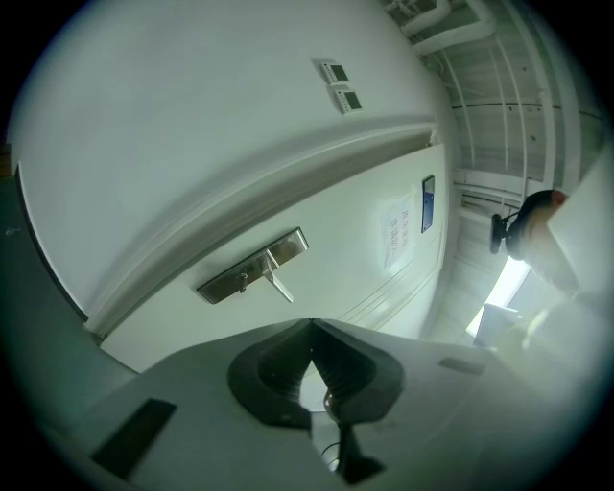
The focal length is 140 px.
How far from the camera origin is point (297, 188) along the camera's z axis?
383 mm

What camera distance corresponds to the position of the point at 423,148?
49.1cm

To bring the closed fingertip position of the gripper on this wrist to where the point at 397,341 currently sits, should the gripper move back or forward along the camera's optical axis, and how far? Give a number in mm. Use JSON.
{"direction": "back", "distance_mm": 47}

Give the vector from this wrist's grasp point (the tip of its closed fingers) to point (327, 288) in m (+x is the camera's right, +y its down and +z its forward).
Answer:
(0.070, 0.105, 0.437)

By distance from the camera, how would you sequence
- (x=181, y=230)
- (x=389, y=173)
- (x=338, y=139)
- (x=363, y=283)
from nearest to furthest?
(x=181, y=230), (x=338, y=139), (x=389, y=173), (x=363, y=283)

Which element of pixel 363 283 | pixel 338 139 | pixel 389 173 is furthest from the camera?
pixel 363 283

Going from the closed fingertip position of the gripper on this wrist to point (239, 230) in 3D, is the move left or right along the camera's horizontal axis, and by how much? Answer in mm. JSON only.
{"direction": "left", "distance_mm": 182}

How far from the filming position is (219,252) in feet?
1.08

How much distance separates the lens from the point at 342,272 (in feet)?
1.80

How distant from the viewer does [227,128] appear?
27.8 cm

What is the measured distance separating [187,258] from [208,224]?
10.9cm

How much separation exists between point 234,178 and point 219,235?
0.493ft

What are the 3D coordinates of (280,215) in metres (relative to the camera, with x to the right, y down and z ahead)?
(-0.069, -0.083, 0.362)

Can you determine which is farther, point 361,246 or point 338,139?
point 361,246

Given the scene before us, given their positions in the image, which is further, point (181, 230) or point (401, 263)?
point (401, 263)

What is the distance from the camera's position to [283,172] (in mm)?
355

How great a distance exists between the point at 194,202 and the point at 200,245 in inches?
4.34

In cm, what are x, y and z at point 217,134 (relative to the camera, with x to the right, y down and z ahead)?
(-22.7, -28.5, 27.5)

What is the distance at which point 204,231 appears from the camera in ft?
1.07

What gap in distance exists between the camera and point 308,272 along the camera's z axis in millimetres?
480

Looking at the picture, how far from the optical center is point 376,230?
0.54 meters

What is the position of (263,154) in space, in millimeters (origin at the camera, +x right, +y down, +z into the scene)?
(-115, -242, 331)

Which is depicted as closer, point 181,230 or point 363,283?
point 181,230

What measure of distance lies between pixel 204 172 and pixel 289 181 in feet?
0.73

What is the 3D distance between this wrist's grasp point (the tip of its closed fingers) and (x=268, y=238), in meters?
0.29

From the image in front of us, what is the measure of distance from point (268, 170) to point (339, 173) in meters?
0.21

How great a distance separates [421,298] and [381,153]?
4.292 ft
